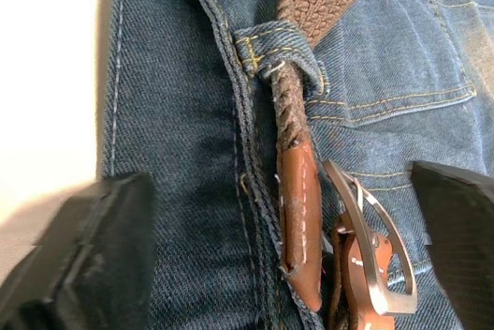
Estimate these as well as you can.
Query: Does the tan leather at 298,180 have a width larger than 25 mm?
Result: Nope.
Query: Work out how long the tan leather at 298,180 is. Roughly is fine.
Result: 40 mm.
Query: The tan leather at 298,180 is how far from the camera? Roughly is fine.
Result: 96 mm.
